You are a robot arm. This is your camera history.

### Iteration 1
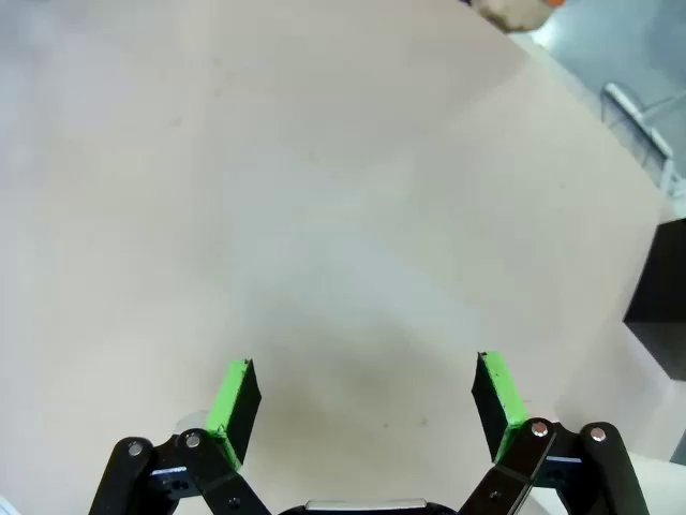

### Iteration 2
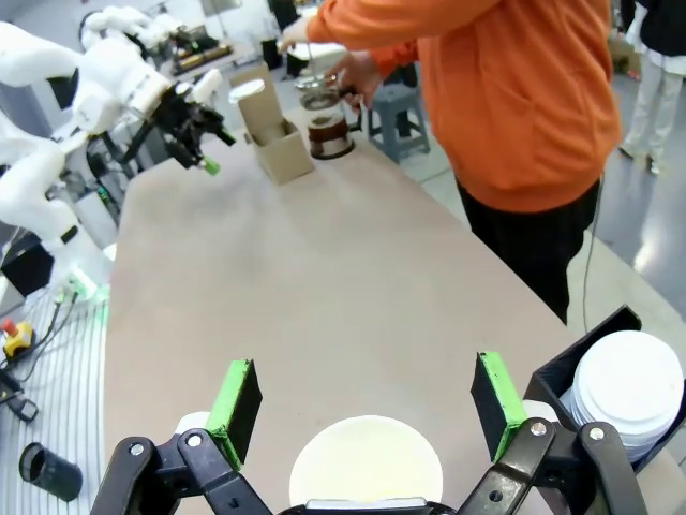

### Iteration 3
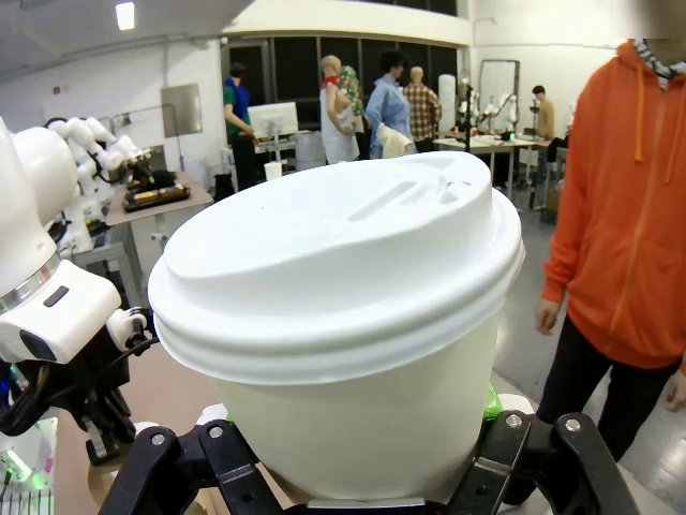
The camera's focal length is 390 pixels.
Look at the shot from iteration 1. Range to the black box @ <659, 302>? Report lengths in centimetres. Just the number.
24.5
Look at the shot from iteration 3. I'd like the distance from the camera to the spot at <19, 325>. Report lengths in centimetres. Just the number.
18.0
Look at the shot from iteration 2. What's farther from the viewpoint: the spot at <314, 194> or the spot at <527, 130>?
spot at <314, 194>
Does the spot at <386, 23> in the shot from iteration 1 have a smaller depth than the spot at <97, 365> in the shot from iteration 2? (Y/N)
Y
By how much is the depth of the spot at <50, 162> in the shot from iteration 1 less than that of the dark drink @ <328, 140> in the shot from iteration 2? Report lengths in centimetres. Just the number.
55.4
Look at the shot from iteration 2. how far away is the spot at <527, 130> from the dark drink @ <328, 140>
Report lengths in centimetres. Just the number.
43.8
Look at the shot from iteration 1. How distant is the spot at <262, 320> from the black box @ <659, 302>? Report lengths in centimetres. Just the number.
31.3
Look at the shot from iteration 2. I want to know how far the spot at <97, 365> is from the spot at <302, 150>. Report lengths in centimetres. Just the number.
63.8
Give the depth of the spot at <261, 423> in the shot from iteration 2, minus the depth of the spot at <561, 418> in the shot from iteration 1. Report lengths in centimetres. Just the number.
15.2
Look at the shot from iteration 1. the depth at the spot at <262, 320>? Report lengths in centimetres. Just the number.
24.3
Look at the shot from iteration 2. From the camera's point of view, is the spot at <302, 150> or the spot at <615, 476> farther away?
spot at <302, 150>
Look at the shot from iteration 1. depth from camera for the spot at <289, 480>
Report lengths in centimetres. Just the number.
23.4
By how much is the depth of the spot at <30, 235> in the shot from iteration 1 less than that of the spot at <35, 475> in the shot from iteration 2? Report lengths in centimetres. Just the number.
22.1
